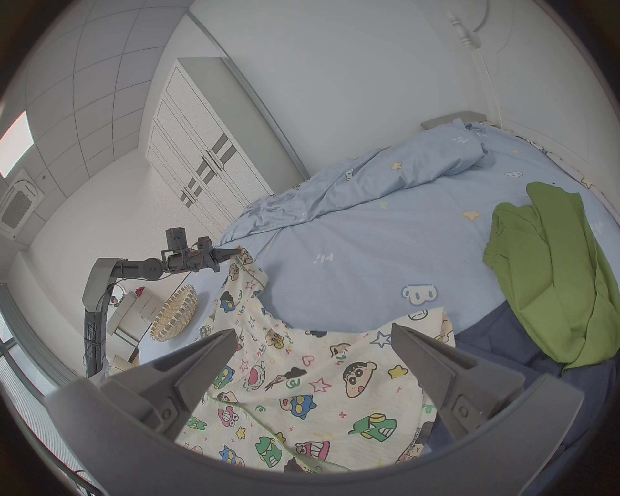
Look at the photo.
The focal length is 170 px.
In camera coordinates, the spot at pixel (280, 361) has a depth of 0.238 m.
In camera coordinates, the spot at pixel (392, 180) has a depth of 0.436 m.
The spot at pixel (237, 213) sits 1.697 m from the camera.
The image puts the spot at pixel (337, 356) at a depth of 0.191 m.
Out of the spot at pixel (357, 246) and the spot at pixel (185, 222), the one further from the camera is the spot at pixel (185, 222).
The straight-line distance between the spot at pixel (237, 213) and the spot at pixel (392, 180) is 1.627 m.
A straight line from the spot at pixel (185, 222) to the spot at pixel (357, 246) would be 2.595 m long.
